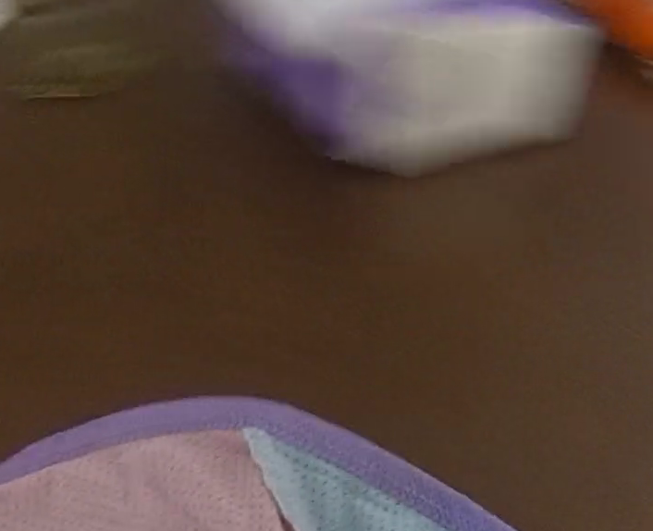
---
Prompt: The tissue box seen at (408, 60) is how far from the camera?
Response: 9.5 inches

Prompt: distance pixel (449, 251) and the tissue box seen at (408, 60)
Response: 2.9 inches

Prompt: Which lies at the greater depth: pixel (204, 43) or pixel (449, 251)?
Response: Pixel (204, 43)

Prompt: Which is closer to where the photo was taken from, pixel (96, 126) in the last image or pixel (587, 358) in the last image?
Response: Pixel (587, 358) in the last image

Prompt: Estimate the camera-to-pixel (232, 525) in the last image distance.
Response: 6.5 inches

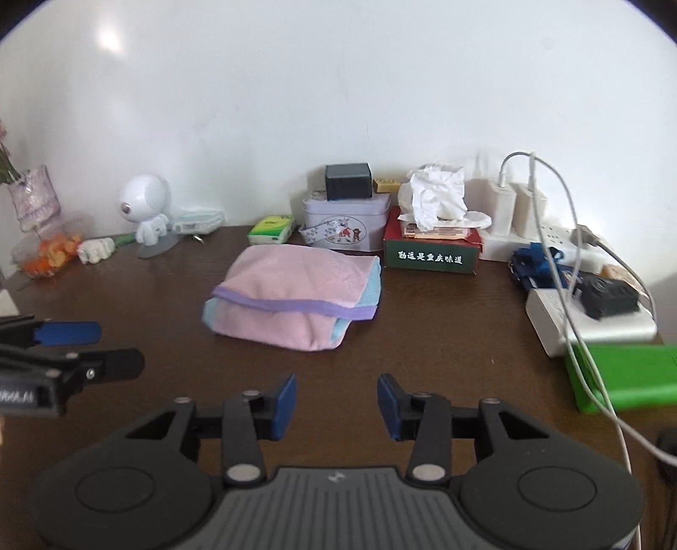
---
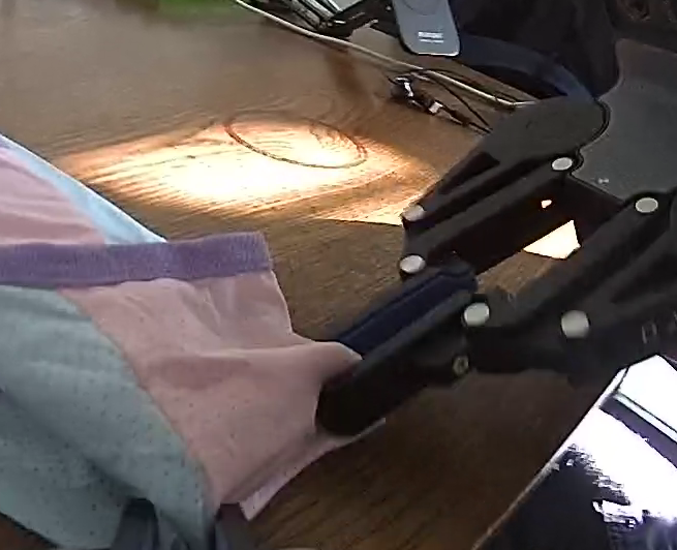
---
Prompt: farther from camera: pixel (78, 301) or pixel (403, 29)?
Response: Pixel (403, 29)

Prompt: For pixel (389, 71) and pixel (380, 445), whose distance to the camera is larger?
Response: Pixel (389, 71)

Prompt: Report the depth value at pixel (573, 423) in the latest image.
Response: 10.2 inches

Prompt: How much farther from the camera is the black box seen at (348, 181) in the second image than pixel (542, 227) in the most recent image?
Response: 3.6 inches

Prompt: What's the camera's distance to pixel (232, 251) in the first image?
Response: 10.2 inches

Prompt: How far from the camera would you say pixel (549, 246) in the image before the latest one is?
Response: 11.5 inches

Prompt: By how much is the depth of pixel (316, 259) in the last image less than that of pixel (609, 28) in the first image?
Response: 4.1 inches

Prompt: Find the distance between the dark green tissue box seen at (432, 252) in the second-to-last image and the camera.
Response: 12.6 inches

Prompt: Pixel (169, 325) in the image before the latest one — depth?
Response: 11.9 inches

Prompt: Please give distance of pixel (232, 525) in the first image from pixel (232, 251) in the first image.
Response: 4.7 inches

